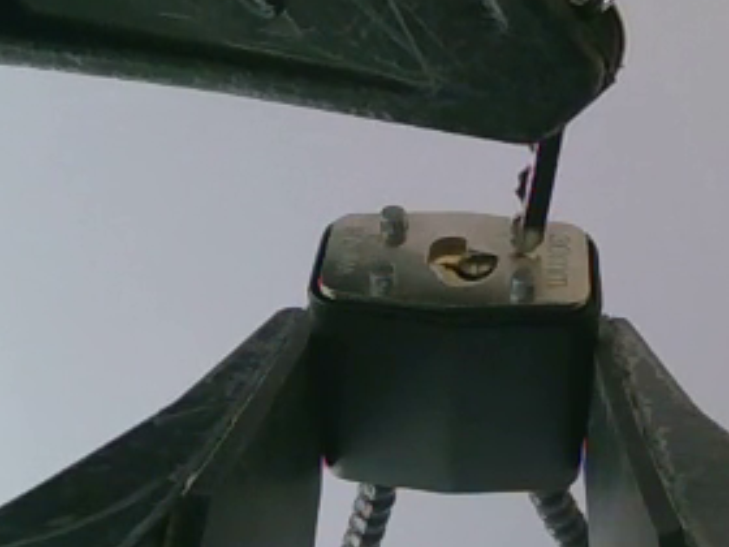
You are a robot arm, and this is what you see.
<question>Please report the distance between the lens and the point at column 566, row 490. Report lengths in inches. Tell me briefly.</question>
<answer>Approximately 5.4 inches.</answer>
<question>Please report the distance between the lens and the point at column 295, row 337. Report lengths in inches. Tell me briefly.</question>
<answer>Approximately 5.2 inches.</answer>
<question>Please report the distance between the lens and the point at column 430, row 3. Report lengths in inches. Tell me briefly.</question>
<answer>Approximately 4.5 inches.</answer>
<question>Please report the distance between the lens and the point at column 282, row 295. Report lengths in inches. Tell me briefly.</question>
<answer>Approximately 29.6 inches.</answer>
